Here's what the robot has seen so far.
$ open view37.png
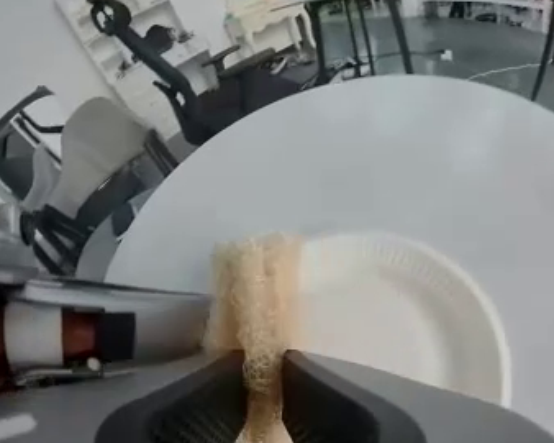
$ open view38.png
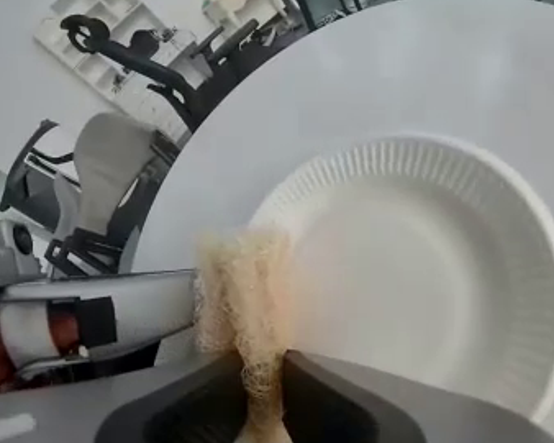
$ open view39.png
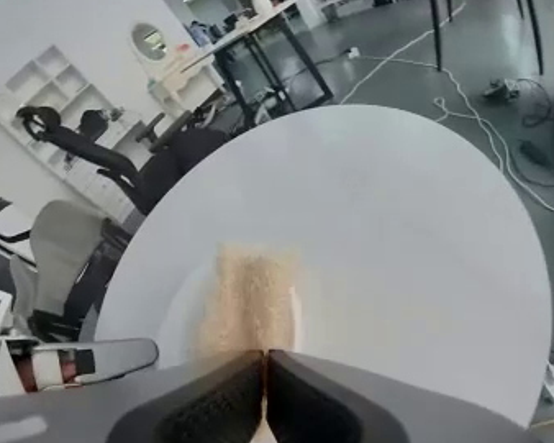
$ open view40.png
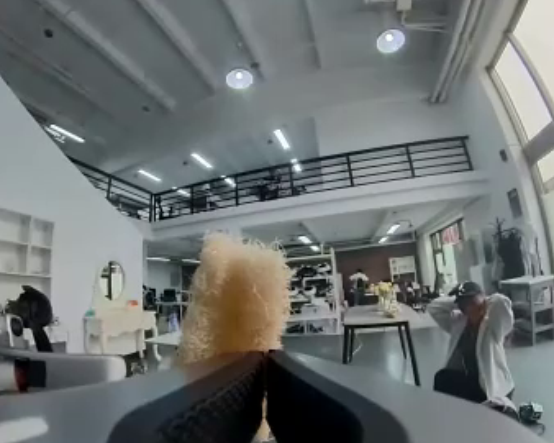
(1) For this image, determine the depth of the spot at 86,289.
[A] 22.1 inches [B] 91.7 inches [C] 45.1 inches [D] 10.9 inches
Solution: B
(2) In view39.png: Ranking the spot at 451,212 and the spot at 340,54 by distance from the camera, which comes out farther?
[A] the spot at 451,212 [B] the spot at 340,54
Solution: B
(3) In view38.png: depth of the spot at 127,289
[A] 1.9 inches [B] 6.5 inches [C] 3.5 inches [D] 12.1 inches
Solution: C
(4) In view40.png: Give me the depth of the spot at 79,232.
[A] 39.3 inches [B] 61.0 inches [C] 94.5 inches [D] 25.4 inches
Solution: C
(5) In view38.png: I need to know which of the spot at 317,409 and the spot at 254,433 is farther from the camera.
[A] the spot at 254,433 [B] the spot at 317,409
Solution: A
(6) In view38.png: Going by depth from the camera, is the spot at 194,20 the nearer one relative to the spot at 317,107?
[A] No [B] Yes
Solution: A
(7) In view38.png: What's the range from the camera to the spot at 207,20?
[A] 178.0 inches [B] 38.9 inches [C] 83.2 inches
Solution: C
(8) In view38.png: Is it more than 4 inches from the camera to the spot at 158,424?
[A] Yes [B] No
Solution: B
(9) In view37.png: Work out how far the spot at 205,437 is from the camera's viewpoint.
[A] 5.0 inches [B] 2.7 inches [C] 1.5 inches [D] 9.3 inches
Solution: B
